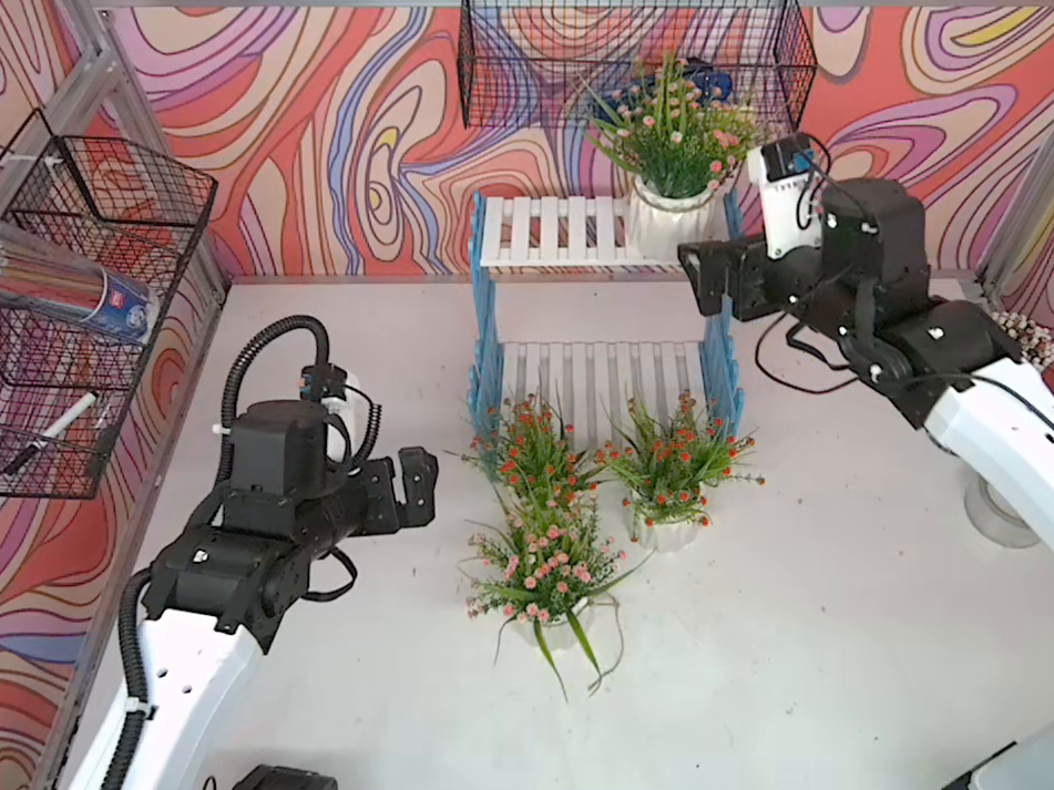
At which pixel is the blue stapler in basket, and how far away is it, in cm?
(709, 82), 87.2 cm
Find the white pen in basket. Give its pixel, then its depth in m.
(88, 401), 0.763 m
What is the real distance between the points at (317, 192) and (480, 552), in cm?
60.0
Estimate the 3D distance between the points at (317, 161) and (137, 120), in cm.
21.9
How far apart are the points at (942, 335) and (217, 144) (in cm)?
93.4
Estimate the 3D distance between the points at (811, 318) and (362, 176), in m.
0.725
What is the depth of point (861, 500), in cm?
100.0
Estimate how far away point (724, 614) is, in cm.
90.2
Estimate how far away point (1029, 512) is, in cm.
49.7
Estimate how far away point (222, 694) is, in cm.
48.0
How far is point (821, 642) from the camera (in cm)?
90.1
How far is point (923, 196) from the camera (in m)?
1.163
